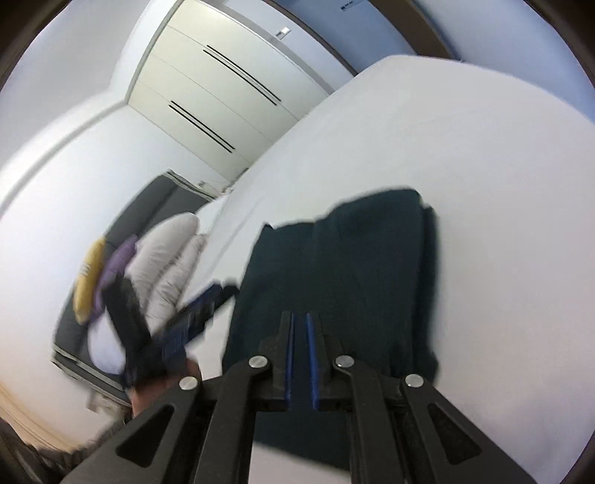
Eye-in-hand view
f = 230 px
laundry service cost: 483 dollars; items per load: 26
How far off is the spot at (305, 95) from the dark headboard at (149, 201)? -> I get 5.8 feet.
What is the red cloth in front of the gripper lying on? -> The cloth is dark, not red; it's on a white bed.
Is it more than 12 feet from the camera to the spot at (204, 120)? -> no
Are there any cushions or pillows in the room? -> Yes, there are.
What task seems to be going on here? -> Someone seems to be folding a piece of dark cloth on a bed using hand-held grippers.
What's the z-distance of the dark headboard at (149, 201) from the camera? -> The depth is 5.6 feet.
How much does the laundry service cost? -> The laundry service costs 483 dollars.
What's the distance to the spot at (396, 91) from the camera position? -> 1.4 feet, roughly.
